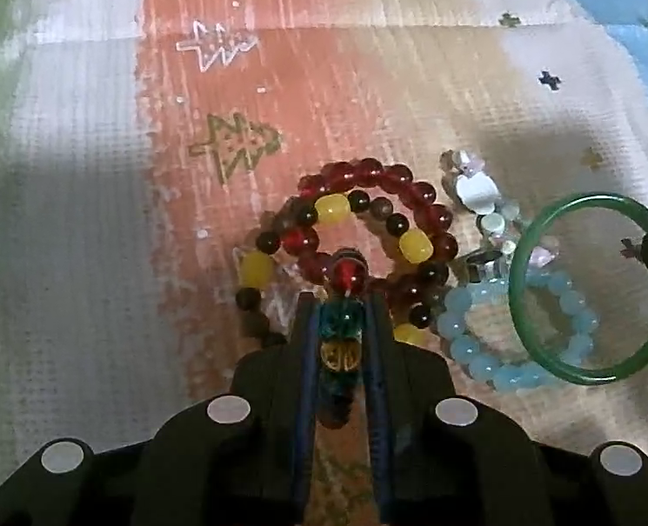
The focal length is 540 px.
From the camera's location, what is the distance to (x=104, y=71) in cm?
23.9

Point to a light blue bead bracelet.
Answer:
(470, 346)

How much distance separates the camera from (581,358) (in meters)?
0.216

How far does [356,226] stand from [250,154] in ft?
0.188

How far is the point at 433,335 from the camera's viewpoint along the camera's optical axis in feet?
0.694

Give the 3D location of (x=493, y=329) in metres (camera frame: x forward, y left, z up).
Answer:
(0.218, -0.071, -0.029)

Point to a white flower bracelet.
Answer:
(475, 189)

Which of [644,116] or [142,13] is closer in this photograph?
[142,13]

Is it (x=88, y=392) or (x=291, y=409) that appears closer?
(x=291, y=409)

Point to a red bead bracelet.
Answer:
[418,189]

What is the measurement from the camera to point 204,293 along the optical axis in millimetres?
204

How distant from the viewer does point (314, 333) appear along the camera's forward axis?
10.7 cm

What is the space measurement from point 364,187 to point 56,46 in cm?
17.8

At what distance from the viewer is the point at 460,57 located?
11.25 inches

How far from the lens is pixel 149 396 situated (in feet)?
0.598

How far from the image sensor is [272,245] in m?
0.208

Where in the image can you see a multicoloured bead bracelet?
(342, 355)

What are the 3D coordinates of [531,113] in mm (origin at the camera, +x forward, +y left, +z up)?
(276, -117, 82)

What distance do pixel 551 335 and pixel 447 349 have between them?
5.1 cm

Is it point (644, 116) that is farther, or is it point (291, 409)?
point (644, 116)

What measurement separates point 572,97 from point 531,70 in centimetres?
3.1
